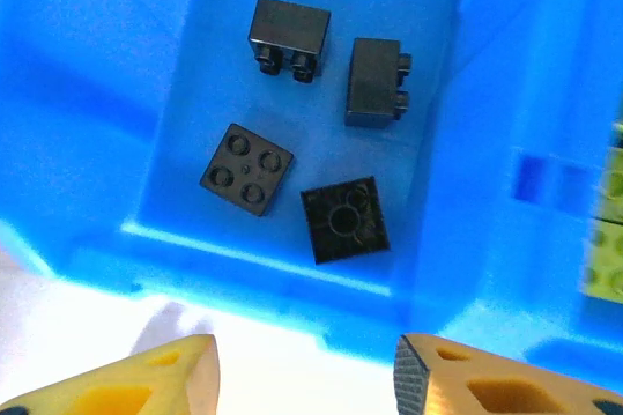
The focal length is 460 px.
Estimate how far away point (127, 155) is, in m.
0.200
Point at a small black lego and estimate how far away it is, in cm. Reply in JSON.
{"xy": [287, 36], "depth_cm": 18.8}
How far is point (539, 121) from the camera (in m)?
0.105
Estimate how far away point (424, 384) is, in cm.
7.4
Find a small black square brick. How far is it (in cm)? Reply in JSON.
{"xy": [343, 212], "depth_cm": 19.6}
